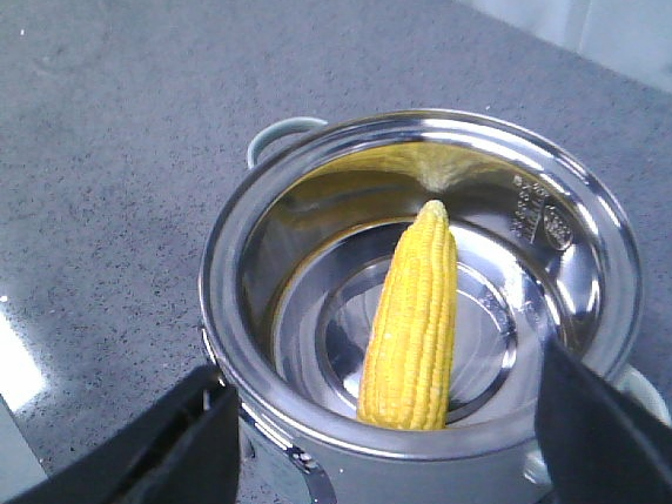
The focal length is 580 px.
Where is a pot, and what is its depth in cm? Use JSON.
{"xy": [303, 237], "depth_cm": 40.3}
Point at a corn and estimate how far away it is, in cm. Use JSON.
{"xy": [403, 394], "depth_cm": 30.9}
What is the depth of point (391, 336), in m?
0.34
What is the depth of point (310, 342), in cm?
39.4
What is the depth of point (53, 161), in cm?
58.9
